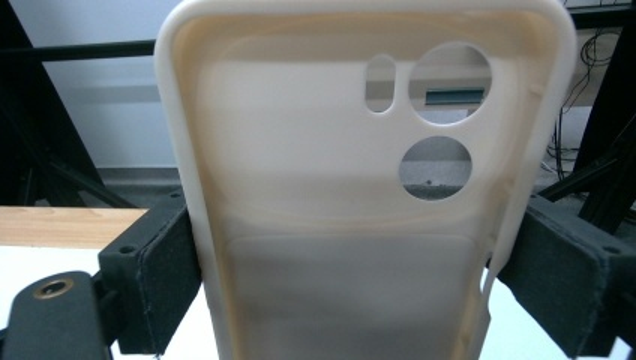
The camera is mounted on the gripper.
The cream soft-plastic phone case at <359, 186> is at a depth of 7.4cm.
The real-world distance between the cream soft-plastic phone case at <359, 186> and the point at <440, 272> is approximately 3.2cm.
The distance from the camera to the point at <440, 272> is 8.2cm.
